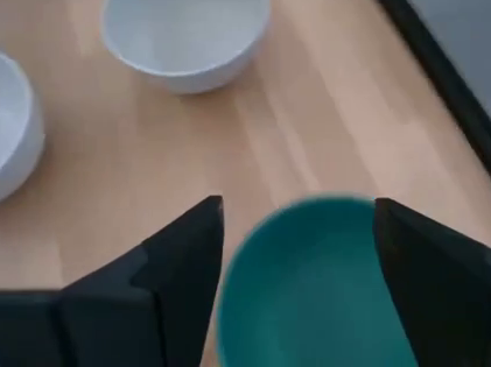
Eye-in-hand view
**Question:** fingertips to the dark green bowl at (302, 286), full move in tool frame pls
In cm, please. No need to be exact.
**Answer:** 2 right, 14 down, 14 forward

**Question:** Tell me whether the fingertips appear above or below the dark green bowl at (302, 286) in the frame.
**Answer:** Above

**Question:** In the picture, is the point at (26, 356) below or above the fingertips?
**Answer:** Below

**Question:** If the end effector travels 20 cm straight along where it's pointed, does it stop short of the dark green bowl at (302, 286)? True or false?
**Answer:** False

